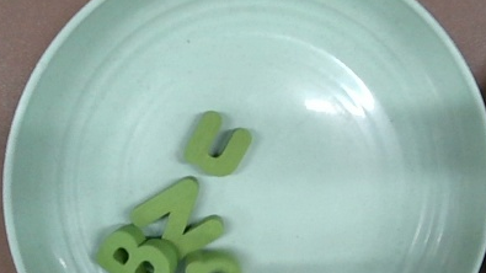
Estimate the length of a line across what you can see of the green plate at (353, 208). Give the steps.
Physical size ≈ 19.5 cm
Edge pixels: (19, 271), (477, 91)
Size in pixels = √((477 - 19)² + (271 - 91)²) = 492 px
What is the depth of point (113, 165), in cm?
20.3
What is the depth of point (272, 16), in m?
0.199
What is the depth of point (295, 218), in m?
0.217
